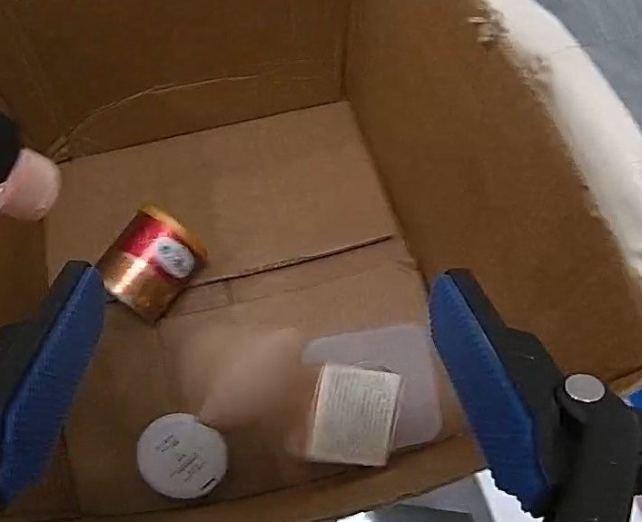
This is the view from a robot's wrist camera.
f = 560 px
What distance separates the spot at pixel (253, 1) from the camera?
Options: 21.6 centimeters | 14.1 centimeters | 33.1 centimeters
33.1 centimeters
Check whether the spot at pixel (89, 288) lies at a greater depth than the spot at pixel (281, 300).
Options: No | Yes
No
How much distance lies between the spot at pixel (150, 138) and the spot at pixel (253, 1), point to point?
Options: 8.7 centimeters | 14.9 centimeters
14.9 centimeters
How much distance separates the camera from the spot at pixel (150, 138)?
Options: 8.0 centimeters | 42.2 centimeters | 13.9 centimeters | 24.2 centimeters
42.2 centimeters
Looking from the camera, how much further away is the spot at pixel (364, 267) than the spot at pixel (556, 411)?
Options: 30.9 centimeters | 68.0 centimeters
30.9 centimeters
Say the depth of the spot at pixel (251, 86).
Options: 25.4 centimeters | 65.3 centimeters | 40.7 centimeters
40.7 centimeters
